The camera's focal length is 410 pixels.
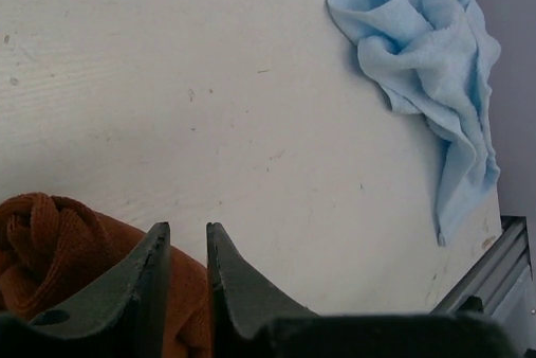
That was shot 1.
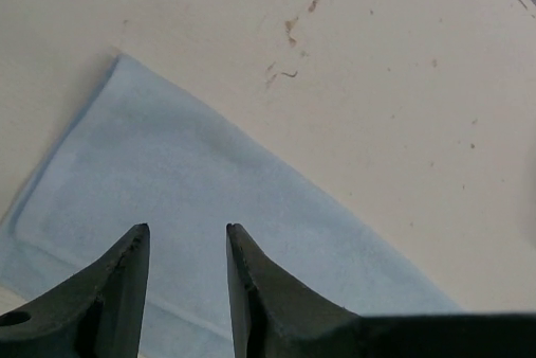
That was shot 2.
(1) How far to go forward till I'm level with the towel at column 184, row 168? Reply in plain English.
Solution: About 12.3 centimetres.
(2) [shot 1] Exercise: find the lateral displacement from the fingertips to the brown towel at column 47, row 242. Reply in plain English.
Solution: 4.9 centimetres left, more or less.
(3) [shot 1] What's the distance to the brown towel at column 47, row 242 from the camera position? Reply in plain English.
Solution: The camera is 14.2 centimetres from the brown towel at column 47, row 242.
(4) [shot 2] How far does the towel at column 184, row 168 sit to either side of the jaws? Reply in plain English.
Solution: For the towel at column 184, row 168: 1.2 centimetres left.
